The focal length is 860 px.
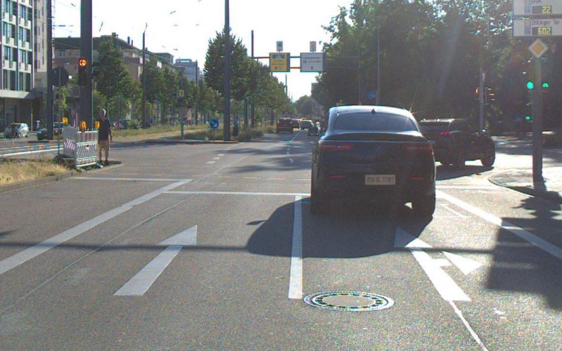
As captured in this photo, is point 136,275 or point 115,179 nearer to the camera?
point 136,275

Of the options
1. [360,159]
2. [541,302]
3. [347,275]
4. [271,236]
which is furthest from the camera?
[360,159]

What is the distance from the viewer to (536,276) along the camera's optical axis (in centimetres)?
857

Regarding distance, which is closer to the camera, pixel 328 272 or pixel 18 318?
pixel 18 318

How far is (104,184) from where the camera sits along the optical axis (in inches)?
779

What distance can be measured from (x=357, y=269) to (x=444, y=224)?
4094 millimetres

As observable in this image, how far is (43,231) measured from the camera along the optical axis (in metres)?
11.6

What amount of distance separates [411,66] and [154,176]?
46117 mm

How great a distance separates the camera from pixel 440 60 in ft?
204

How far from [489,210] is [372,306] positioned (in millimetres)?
8071

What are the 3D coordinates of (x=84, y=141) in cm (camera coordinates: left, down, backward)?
(563, -93, -2456)

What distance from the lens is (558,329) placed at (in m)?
6.59

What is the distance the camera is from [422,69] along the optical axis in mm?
66315

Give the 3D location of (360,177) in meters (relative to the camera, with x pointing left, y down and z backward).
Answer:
(-1.20, 0.02, -12.85)

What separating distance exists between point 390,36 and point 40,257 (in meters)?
66.8

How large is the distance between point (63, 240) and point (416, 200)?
5752 millimetres

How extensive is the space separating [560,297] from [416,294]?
50.9 inches

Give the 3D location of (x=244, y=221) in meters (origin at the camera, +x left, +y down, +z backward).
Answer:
(0.56, 0.65, -12.99)

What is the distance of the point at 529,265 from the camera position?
30.2 feet

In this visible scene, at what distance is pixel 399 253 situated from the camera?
990 centimetres

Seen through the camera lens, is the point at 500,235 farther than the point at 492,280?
Yes

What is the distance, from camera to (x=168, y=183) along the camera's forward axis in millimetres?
19980

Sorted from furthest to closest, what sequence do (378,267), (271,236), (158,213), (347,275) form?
(158,213) → (271,236) → (378,267) → (347,275)
